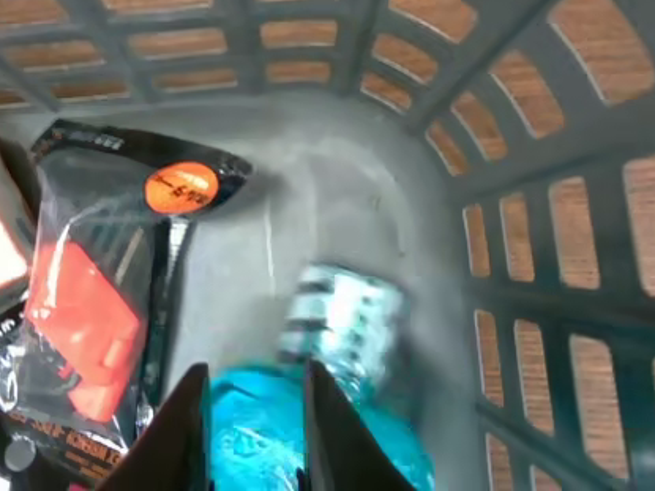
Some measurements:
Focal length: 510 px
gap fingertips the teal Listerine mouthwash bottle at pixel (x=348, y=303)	7.4 cm
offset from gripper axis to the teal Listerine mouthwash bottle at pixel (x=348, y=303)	2.9 cm to the right, then 2.7 cm down
